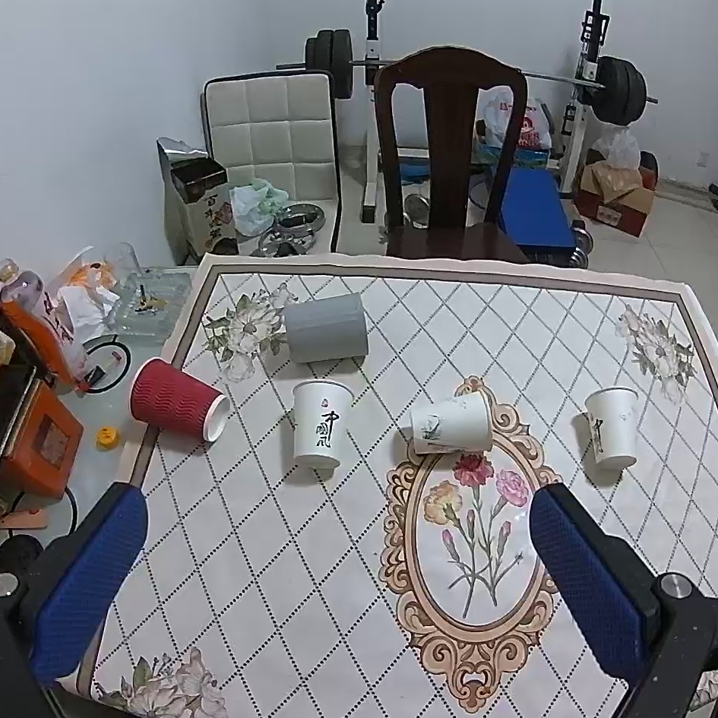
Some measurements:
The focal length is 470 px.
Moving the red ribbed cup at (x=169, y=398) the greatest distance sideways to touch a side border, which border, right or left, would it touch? right
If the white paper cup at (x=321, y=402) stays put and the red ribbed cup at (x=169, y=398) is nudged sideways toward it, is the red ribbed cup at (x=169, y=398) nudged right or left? right
